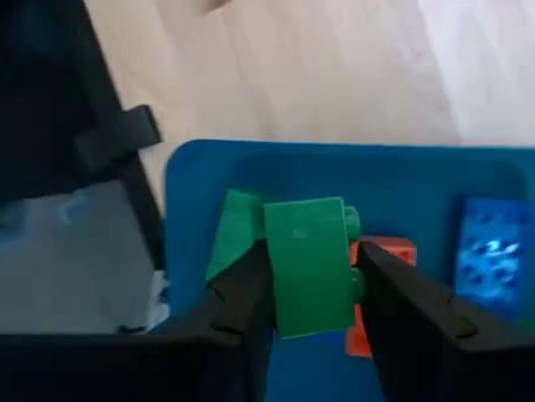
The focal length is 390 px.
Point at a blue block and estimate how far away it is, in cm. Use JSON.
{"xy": [489, 258], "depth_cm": 19.3}
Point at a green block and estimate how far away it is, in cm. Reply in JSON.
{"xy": [308, 264], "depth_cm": 9.2}
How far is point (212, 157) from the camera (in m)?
0.205
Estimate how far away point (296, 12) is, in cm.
21.6
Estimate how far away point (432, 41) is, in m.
0.203
